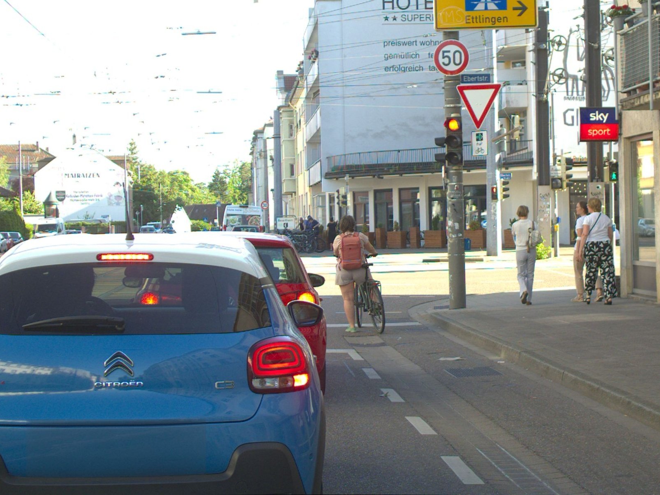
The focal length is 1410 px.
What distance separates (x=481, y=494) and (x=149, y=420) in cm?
308

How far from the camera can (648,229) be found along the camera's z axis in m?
22.9

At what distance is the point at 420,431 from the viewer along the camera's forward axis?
10.6 meters

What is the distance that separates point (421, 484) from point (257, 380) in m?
2.92

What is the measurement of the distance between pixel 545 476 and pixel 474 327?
403 inches

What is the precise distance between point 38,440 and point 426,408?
6.81m

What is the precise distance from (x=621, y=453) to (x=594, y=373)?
3796 mm

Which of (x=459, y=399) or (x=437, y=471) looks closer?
(x=437, y=471)

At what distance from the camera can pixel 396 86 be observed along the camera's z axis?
243ft

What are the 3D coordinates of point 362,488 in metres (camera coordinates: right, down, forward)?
(0.19, 1.40, 8.27)

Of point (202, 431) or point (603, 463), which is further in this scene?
point (603, 463)

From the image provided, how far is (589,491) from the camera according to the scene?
8.20 m

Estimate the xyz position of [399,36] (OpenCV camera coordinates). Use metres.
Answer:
(3.66, -10.97, 73.92)

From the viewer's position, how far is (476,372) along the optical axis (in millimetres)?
14679

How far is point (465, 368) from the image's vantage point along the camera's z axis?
50.2ft

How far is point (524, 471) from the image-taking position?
9066mm

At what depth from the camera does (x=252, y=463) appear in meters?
5.59

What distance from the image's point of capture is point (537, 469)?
9.02m

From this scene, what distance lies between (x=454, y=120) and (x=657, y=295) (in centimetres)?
5258

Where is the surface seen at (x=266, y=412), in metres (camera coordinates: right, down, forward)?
(-0.25, 0.66, 5.67)

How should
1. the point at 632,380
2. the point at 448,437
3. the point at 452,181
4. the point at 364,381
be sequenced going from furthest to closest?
1. the point at 452,181
2. the point at 364,381
3. the point at 632,380
4. the point at 448,437

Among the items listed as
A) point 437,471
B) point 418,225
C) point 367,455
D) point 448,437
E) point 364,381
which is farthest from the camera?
point 418,225

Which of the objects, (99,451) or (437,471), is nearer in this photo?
(99,451)
